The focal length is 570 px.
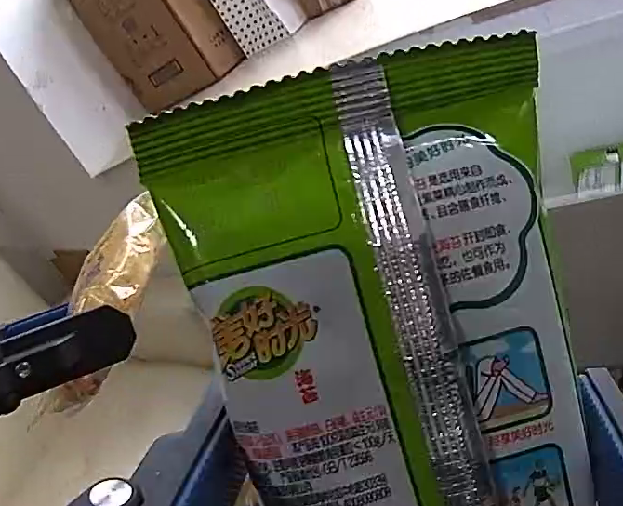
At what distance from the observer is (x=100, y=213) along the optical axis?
3.579ft

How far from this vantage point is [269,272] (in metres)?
0.10

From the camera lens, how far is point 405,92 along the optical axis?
0.10 metres

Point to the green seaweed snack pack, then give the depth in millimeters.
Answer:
(385, 333), 94 millimeters

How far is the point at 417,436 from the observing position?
0.306ft

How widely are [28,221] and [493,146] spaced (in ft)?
4.77

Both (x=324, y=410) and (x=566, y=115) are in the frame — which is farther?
(x=566, y=115)

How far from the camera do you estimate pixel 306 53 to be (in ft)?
2.33

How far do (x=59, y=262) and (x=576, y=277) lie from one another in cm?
140.4

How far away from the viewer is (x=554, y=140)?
1.353 ft

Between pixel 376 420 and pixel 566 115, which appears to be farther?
pixel 566 115

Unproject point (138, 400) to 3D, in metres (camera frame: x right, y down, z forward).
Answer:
(-0.367, 0.303, 1.128)

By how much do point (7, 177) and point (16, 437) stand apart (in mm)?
602

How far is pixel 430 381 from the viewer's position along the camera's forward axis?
3.67 inches

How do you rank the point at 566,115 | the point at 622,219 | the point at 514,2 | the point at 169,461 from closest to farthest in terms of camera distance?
the point at 169,461
the point at 622,219
the point at 566,115
the point at 514,2

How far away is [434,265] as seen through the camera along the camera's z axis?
94mm

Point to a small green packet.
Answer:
[622,167]

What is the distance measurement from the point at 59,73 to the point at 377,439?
3.480ft

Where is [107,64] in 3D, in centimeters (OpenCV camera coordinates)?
(-41.3, -36.0, 103.7)
